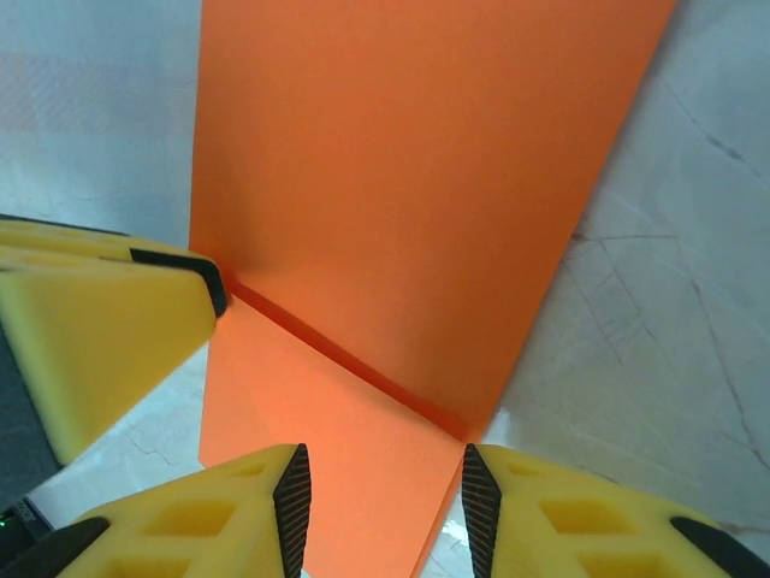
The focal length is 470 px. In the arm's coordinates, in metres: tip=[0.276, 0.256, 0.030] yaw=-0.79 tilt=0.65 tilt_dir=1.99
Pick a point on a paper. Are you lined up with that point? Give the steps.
Paper: at (409, 181)
Spot straight below the gripper: (438, 424)
Error right in the image ≈ -0.007 m
Error up in the image ≈ 0.054 m
Image right, in the arm's axes = (cos(yaw), sin(yaw)) = (cos(-0.79), sin(-0.79)) = (0.704, -0.710)
Image up, in the arm's axes = (-sin(yaw), cos(yaw)) = (0.710, 0.704)
Move = error right * image right + error up * image up = -0.007 * (0.704, -0.710) + 0.054 * (0.710, 0.704) = (0.033, 0.043) m
Target = tip + move = (0.276, 0.256) + (0.033, 0.043) = (0.309, 0.299) m
Length of the move = sqrt(0.033^2 + 0.043^2) = 0.054 m
Lined up (within 0.02 m)? 0.054 >= 0.02, so no
